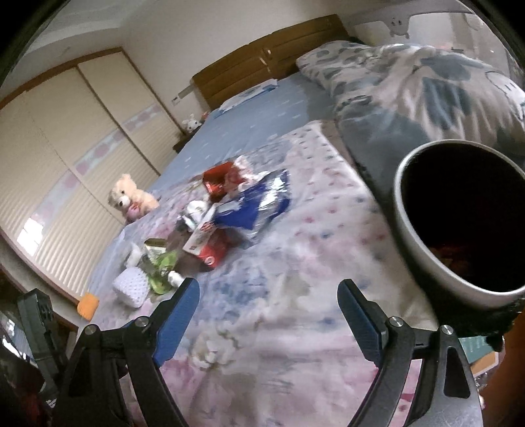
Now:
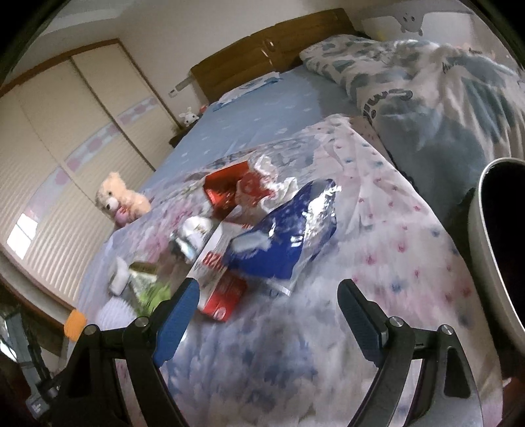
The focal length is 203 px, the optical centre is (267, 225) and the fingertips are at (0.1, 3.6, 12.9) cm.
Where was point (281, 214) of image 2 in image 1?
[248, 190]
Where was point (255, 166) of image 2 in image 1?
[235, 163]
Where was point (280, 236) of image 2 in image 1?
[246, 202]
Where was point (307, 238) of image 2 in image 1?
[263, 204]
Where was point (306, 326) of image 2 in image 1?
[264, 264]
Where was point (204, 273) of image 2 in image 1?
[201, 236]
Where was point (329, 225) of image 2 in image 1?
[282, 198]
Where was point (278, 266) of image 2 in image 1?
[244, 220]
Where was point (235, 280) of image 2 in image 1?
[221, 238]
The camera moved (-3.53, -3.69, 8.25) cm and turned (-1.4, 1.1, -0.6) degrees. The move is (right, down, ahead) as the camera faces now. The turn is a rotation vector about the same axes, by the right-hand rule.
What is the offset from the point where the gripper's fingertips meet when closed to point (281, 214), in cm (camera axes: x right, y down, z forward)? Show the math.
Same point in image 1: (248, 190)
Lens distortion: small
Corrected for the turn = (248, 190) rotated by (1.4, -1.1, 0.6) degrees = (244, 185)
Disparity in x = 244 − 281 = -37 px
Pixels from centre = 244 − 267 = -23 px
Depth = (focal length × move right − pixels from centre × move ahead) / disparity = (203 × (-3.53) − (-23) × 8.25) / (-37) = (-716.59 − (-189.75)) / (-37) = -526.84 / (-37) = 14.2 cm
Right of the camera = (x − centre x) × depth / focal length = (281 − 267) × 14.2 / 203 = 1.0 cm
Down from the camera = (y − centre y) × depth / focal length = (214 − 225) × 14.2 / 203 = -0.8 cm
From the fingertips = (right, down, depth) − fingertips = (1.0, -0.8, 14.2) − (0.1, 3.6, 12.9) = (0.9, -4.4, 1.3) cm
If I closed now, would that point be between the fingertips? no
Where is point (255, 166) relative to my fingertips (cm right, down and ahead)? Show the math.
Same point in image 1: (235, 163)
Lens distortion: small
Corrected for the turn = (235, 163) rotated by (1.4, -1.1, 0.6) degrees = (231, 157)
Disparity in x = 231 − 255 = -24 px
Pixels from centre = 231 − 267 = -36 px
Depth = (focal length × move right − pixels from centre × move ahead) / disparity = (203 × (-3.53) − (-36) × 8.25) / (-24) = (-716.59 − (-297)) / (-24) = -419.59 / (-24) = 17.5 cm
Right of the camera ≈ -1.1 cm
Down from the camera ≈ -5.3 cm
From the fingertips = (right, down, depth) − fingertips = (-1.1, -5.3, 17.5) − (0.1, 3.6, 12.9) = (-1.2, -8.9, 4.6) cm
If I closed now, would that point be between the fingertips? no
